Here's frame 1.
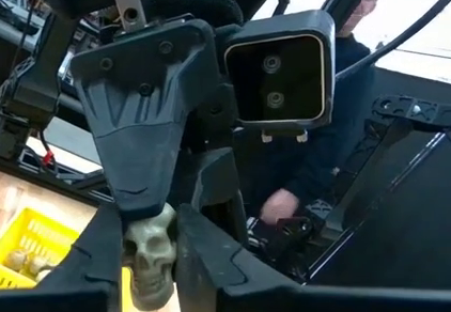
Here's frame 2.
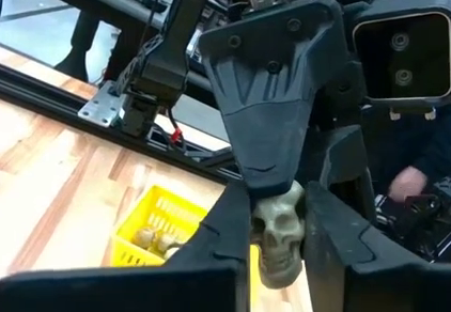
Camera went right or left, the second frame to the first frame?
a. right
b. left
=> a. right
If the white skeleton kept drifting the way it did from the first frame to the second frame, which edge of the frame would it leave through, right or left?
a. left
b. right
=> b. right
